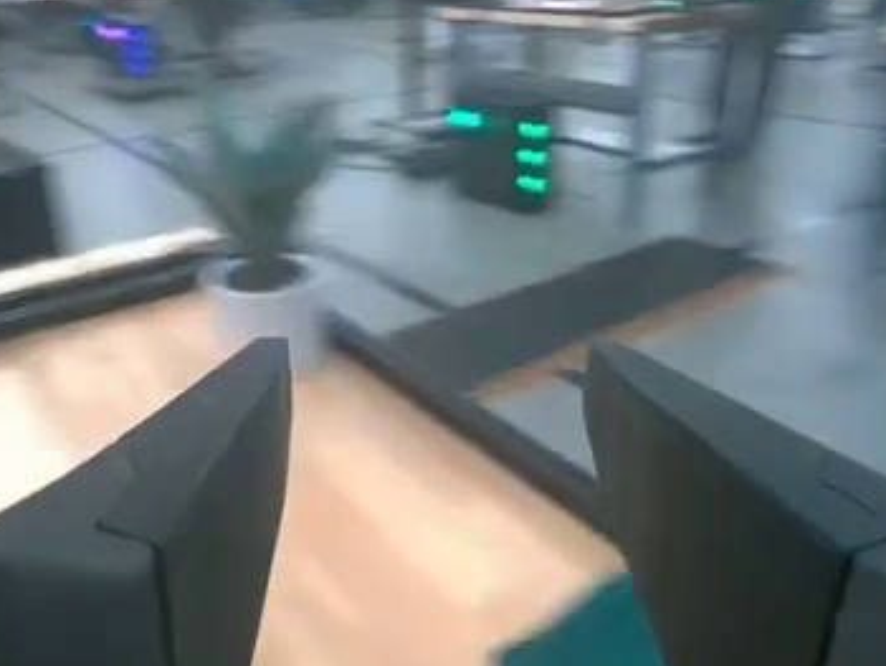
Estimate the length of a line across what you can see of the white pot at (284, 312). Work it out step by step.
Real size: about 9.2 cm
Edge pixels: (215, 316), (326, 313)
Size in pixels = sqrt((326 - 215)^2 + (316 - 313)^2) = 111 px
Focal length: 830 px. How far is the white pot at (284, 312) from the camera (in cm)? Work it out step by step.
Depth = focal length * real size / size in pixels = 830 * 9.2 / 111 = 68.8 cm
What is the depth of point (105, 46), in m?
5.40
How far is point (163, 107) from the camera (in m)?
5.46
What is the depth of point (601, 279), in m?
3.08
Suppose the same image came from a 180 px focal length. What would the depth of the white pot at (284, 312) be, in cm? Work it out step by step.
Depth = focal length * real size / size in pixels = 180 * 9.2 / 111 = 14.9 cm
